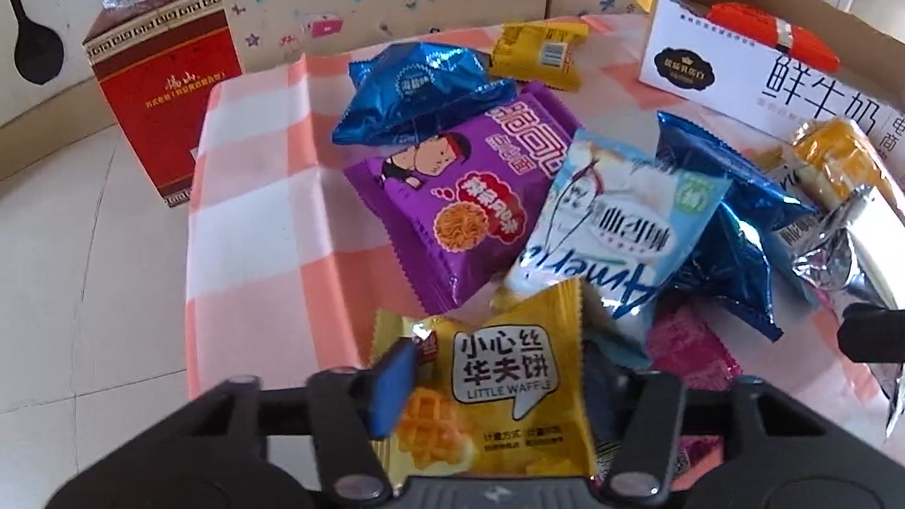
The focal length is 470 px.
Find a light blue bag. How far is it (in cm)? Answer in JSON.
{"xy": [603, 219], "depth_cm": 16.7}
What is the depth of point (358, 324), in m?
0.181
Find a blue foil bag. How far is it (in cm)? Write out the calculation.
Pixel: (421, 94)
Endpoints: (353, 96), (517, 88)
Span in the image = √((517 - 353)² + (96 - 88)²) = 164 px
Physical span ≈ 8.3 cm
Depth = focal length · physical span / span in the image = 470 · 8.3 / 164 = 23.8 cm
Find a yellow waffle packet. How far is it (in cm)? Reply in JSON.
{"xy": [503, 383], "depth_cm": 12.7}
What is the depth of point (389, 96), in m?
0.221
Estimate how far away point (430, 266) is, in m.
0.183
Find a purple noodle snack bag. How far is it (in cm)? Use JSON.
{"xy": [453, 207], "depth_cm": 19.0}
